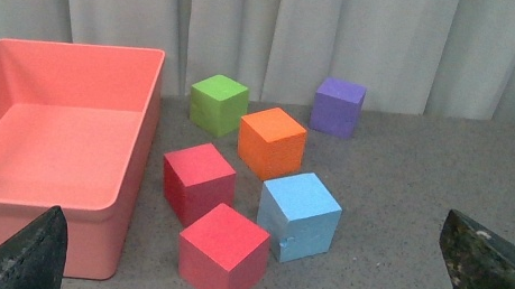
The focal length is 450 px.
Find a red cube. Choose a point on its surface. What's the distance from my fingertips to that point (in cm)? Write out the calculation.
Where the fingertips would meet: at (254, 223), depth ≈ 10.2 cm
Red cube: at (223, 246), depth ≈ 38.6 cm
Forward = object depth − fingertip depth = 38.6 − 10.2 = 28.4 cm
Right of the fingertips ≈ 0.2 cm
Down from the fingertips ≈ 7.2 cm
Distance = √(forward² + right² + down²) = √(28.4² + 0.2² + 7.2²) = 29.3 cm
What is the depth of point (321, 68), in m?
0.69
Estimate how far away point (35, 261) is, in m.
0.08
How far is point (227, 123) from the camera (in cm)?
63.8
